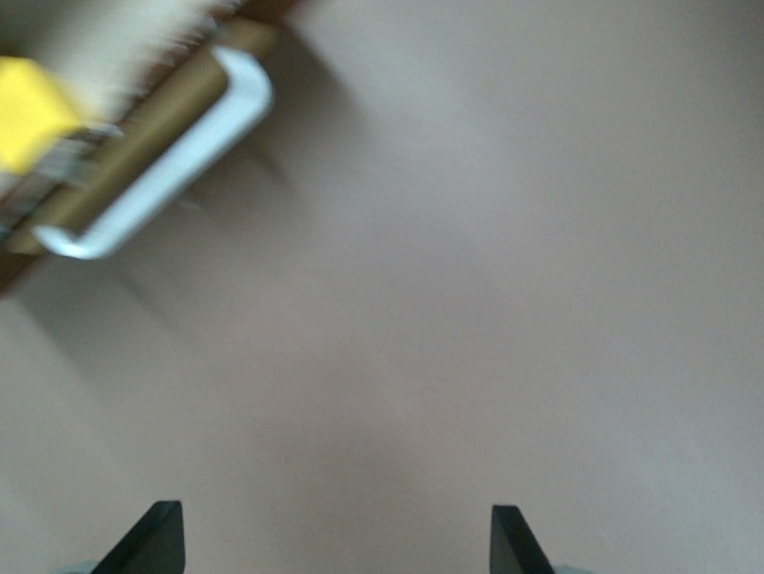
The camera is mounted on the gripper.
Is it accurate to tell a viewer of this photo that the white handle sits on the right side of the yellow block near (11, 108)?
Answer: yes
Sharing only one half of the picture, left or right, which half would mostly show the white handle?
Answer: left
